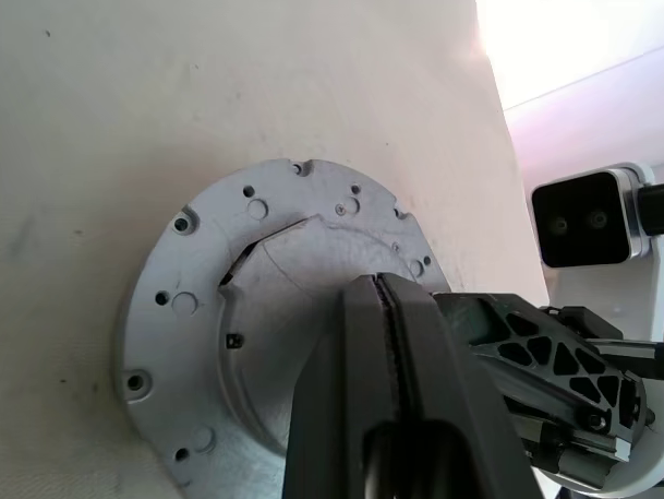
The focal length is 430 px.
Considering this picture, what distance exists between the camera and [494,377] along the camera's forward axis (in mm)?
110

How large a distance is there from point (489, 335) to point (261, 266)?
2.53 inches

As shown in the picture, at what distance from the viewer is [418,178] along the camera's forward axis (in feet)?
0.994

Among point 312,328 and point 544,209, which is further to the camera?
point 544,209

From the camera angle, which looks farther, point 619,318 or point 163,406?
point 619,318

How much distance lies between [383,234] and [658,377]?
93 mm

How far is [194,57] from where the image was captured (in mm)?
157

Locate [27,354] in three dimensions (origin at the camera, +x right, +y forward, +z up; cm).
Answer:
(-6.8, 9.3, -2.3)

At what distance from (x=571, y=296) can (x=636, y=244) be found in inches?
1.39

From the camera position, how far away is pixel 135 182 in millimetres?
124

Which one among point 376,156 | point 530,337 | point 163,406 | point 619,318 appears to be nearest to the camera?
point 163,406

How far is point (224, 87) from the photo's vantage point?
0.165 m

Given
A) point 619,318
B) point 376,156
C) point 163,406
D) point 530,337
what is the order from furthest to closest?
1. point 376,156
2. point 619,318
3. point 530,337
4. point 163,406

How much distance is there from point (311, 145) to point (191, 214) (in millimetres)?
118

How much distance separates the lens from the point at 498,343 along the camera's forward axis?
111mm

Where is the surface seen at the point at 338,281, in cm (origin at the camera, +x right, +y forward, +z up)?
(0.2, 11.1, -0.8)

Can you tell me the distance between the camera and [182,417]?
8.9 cm

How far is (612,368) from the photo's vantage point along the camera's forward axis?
0.124 meters

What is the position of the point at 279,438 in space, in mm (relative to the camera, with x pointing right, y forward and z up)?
(-12, 98, -44)

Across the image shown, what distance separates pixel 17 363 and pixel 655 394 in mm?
176

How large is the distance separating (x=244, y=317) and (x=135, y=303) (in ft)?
0.076

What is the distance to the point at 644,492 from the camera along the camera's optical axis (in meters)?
0.133
